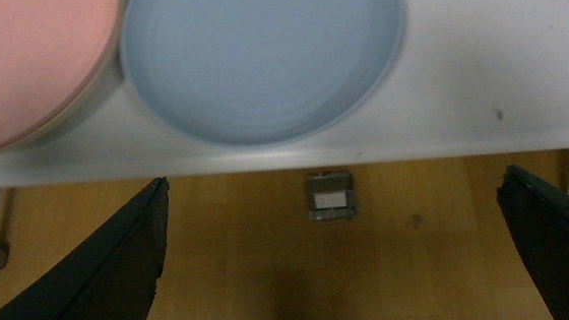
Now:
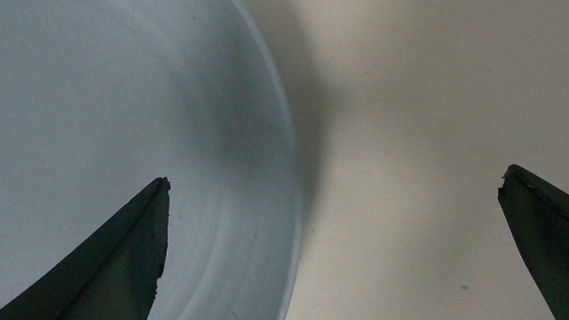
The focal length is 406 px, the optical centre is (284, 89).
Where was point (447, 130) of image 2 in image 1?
[464, 9]
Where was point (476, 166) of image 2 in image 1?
[479, 22]
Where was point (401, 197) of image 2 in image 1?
[445, 35]
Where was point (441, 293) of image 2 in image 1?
[470, 74]
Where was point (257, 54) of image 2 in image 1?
out of view
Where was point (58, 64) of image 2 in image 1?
out of view
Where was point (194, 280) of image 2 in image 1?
[348, 67]
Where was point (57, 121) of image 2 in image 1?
[284, 7]
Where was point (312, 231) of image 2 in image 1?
[403, 50]
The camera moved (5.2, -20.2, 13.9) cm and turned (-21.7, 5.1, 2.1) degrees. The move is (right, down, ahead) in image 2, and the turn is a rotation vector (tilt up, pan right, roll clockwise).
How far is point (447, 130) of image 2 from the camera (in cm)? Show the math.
Same point in image 1: (464, 9)
Lens distortion: small
Without the rotation = (464, 9) rotated by (21.7, -5.1, -2.1) degrees = (441, -173)
Disparity in y = -173 - 130 = -303 px
Pixels from centre = -173 - 89 = -262 px
Depth = (focal length · move down - pixels from centre · move ahead) / disparity = (406 · (-20.2) - (-262) · 13.9) / (-303) = (-8201.2 - (-3641.8)) / (-303) = -4559.4 / (-303) = 15.0 cm
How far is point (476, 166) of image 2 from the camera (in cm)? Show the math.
Same point in image 1: (479, 22)
Lens distortion: small
Without the rotation = (479, 22) rotated by (21.7, -5.1, -2.1) degrees = (456, -157)
Disparity in y = -157 - 166 = -323 px
Pixels from centre = -157 - 89 = -246 px
Depth = (focal length · move down - pixels from centre · move ahead) / disparity = (406 · (-20.2) - (-246) · 13.9) / (-323) = (-8201.2 - (-3419.4)) / (-323) = -4781.8 / (-323) = 14.8 cm
